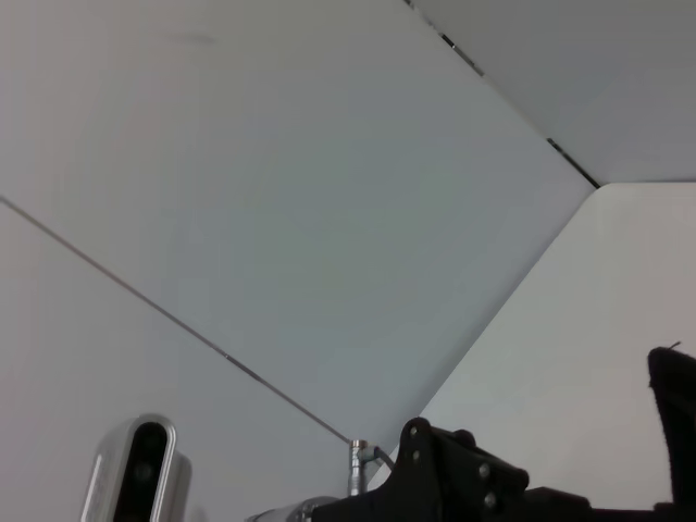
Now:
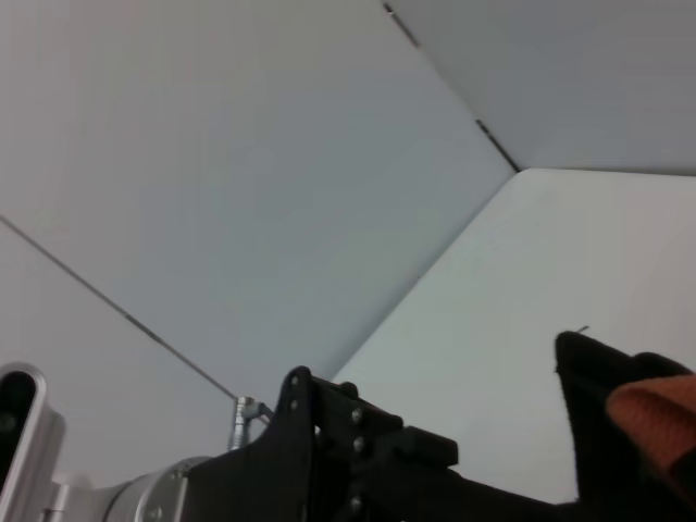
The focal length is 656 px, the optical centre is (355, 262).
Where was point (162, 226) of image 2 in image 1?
[254, 271]
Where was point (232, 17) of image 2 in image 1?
[305, 71]
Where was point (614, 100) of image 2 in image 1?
[690, 110]
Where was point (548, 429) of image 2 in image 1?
[651, 449]
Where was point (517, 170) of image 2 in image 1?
[596, 186]
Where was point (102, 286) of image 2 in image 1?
[204, 331]
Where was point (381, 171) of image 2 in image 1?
[456, 199]
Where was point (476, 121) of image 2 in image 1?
[548, 140]
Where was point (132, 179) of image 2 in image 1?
[224, 230]
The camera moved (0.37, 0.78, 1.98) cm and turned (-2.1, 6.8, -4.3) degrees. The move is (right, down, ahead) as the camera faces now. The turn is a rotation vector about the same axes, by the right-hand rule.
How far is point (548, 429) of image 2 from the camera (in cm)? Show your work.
Same point in image 1: (651, 449)
Lens distortion: small
Without the rotation = (651, 449) rotated by (2.1, -6.8, 4.3) degrees = (546, 433)
Disparity in y = 433 - 429 = 4 px, too small to triangulate
Depth ≈ 47.7 cm
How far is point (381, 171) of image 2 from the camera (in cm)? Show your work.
Same point in image 1: (456, 199)
Lens distortion: small
Without the rotation = (456, 199) rotated by (2.1, -6.8, 4.3) degrees = (383, 180)
Disparity in y = 180 - 171 = 9 px, too small to triangulate
Depth ≈ 70.1 cm
